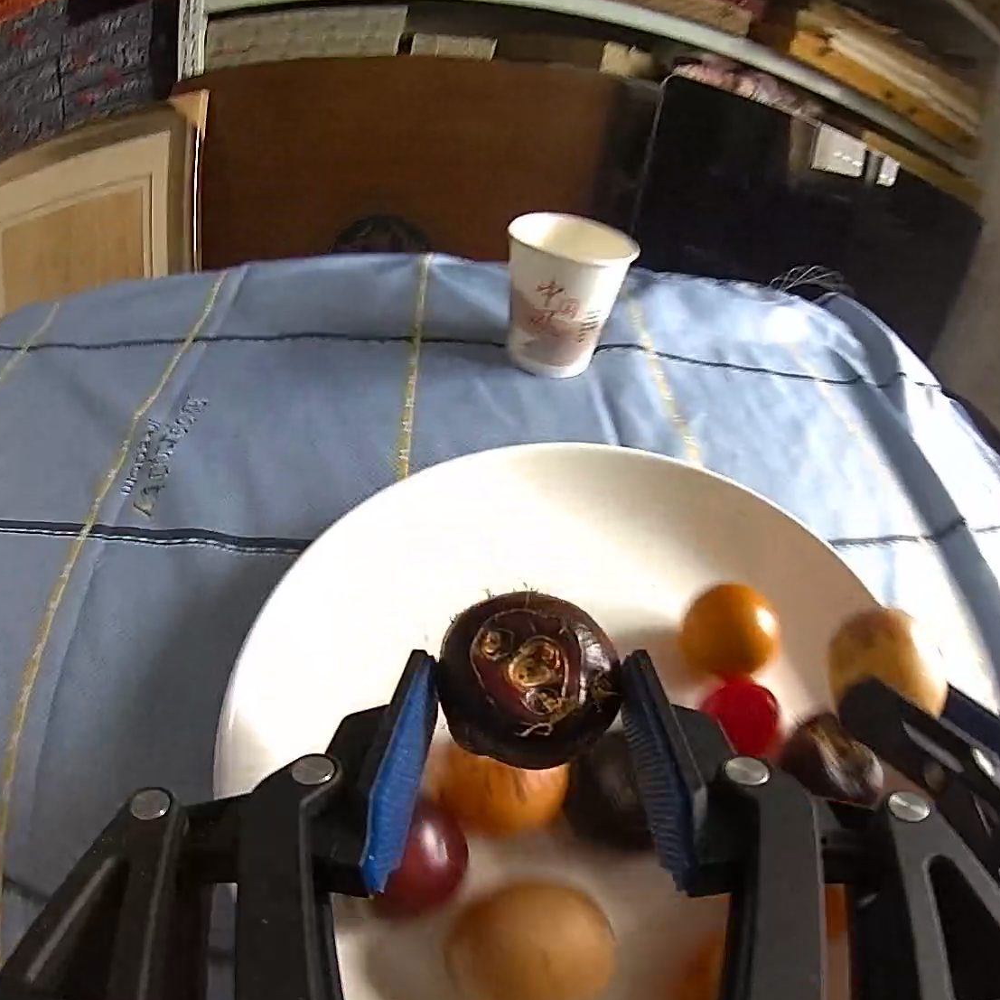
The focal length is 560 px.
Using depth, how far is the paper cup located at (568, 305) from the dark glossy panel located at (789, 206)?
Options: 562mm | 1007mm | 1802mm | 314mm
1007mm

Across, is the dark brown knobbly fruit bigger than 20mm?
Options: Yes | No
Yes

Is it the dark glossy panel or the dark brown knobbly fruit that's farther from the camera?
Options: the dark glossy panel | the dark brown knobbly fruit
the dark glossy panel

What's the distance from my viewpoint to the paper cup?
Options: 288mm | 406mm
288mm

